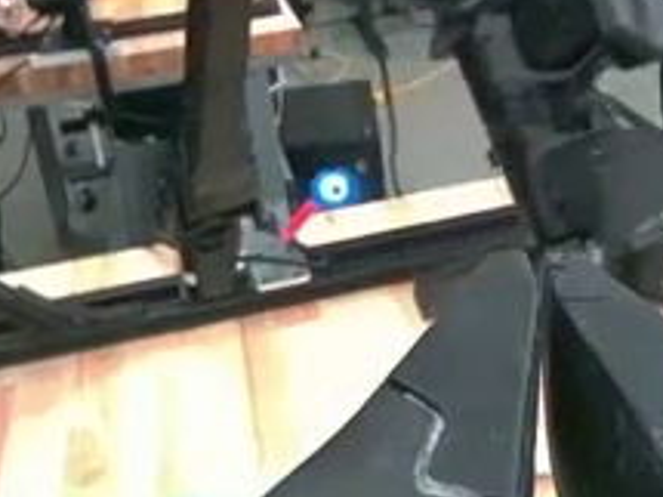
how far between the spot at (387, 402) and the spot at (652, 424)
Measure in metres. Close to 0.019m.
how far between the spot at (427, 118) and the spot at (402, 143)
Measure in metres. Close to 0.244m.
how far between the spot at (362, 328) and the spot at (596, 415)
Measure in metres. Close to 0.808m.
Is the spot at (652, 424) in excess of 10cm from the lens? No.
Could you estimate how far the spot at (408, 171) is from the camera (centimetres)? Estimated at 331.4cm.
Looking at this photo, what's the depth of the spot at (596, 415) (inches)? Approximately 3.3in.
